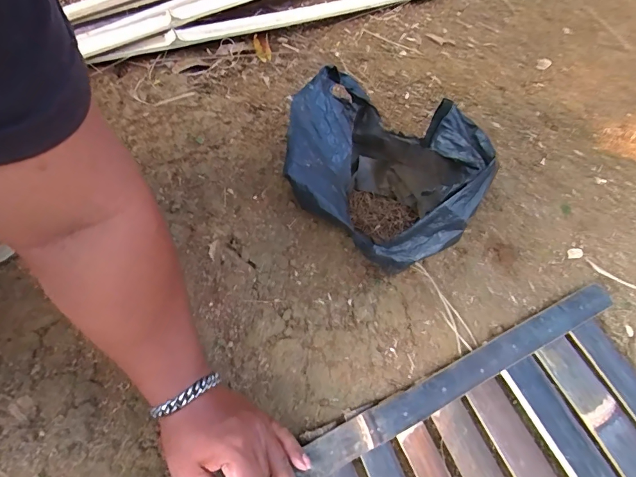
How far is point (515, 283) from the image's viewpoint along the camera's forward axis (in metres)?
0.508

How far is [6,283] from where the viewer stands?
451mm

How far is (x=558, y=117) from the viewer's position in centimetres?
66.2

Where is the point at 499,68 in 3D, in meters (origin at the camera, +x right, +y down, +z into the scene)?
(0.332, -0.311, 0.703)

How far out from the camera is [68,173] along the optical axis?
0.213 m

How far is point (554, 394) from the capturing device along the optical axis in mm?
425

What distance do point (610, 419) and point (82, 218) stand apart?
53.4 centimetres

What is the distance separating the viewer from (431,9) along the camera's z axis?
0.774 metres

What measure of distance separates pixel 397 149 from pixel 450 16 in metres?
0.426

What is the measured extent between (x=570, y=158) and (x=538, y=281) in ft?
0.774

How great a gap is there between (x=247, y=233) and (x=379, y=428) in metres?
0.279

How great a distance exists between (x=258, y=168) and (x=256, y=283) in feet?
0.559

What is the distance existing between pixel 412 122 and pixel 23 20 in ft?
1.791

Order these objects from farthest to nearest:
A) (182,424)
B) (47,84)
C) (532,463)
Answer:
(532,463) > (182,424) > (47,84)

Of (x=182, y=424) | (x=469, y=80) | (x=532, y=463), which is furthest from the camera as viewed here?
(x=469, y=80)

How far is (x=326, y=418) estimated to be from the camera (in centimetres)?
41.0

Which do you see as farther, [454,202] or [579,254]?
[579,254]

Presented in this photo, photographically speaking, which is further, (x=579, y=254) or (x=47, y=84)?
(x=579, y=254)

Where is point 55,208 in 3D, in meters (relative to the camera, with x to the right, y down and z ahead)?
(-0.151, -0.018, 0.222)

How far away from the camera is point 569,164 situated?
609mm

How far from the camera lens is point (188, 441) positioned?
1.103 ft

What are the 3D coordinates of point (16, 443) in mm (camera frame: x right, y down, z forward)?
(-294, 200, 376)
